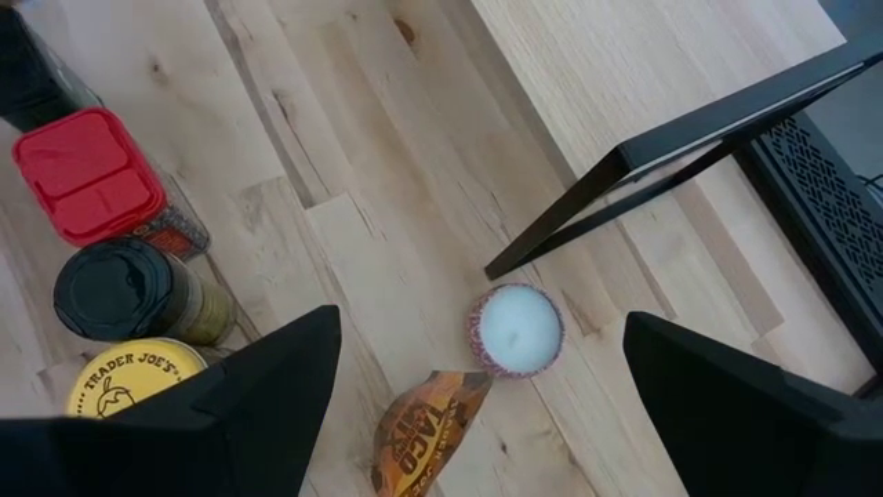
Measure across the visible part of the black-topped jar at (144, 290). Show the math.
Real size ~ 4.0 cm
Edges: (143, 337), (146, 243)
Apparent size = sqrt((146 - 143)**2 + (337 - 243)**2) = 94 px
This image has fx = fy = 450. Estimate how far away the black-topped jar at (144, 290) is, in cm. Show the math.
Depth = focal length * real size / apparent size = 450 * 4.0 / 94 = 19.1 cm
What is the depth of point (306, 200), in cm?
31.6
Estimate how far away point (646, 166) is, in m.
0.16
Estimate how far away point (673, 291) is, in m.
0.35
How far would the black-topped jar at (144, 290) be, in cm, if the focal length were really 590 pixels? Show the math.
Depth = focal length * real size / apparent size = 590 * 4.0 / 94 = 25.1 cm
